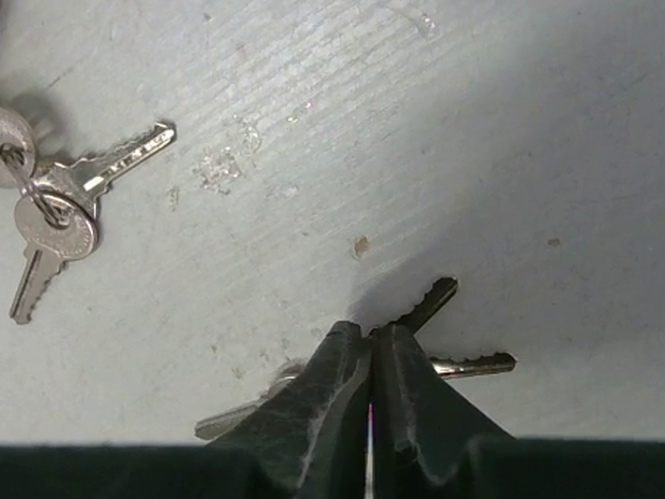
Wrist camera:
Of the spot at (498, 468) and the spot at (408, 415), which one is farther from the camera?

The spot at (408, 415) is further.

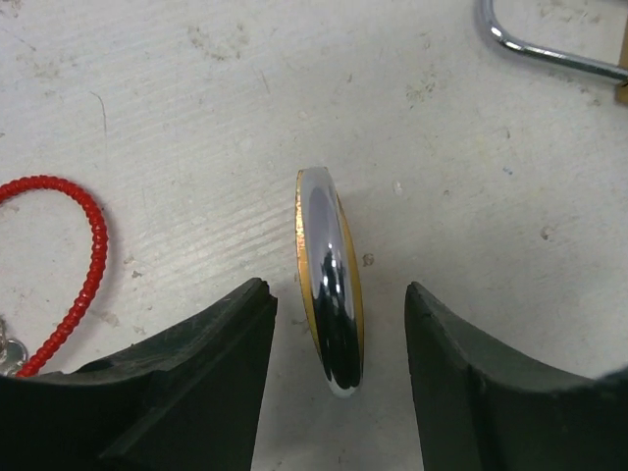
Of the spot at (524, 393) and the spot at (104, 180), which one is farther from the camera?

The spot at (104, 180) is further.

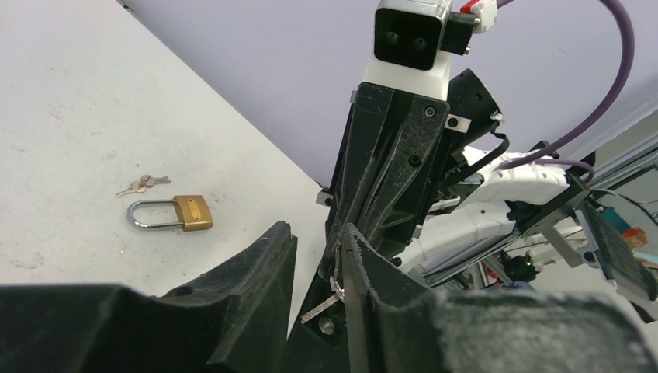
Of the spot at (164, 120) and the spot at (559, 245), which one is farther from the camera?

The spot at (559, 245) is further.

